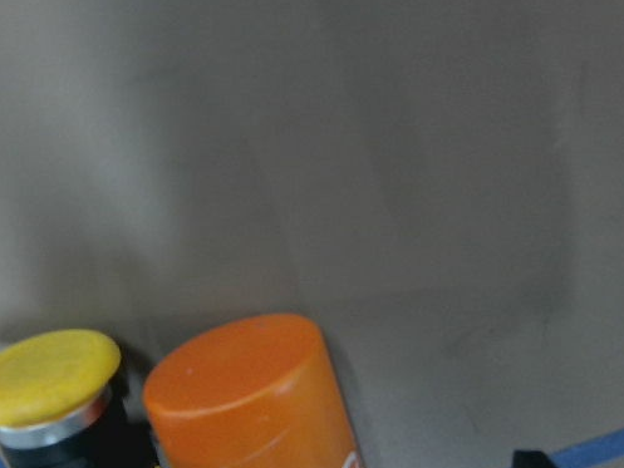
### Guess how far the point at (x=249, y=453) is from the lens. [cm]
Roughly 12.6 cm.

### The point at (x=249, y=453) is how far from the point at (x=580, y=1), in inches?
Roughly 5.4 in.

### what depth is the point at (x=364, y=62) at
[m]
Roughly 0.150 m.

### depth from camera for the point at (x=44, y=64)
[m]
Roughly 0.144 m.

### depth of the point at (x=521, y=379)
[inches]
Roughly 7.0 in.

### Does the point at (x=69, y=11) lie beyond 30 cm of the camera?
Nope.

